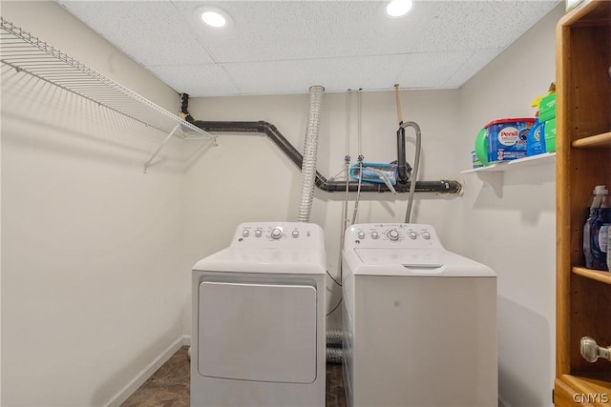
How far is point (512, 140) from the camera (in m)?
1.346
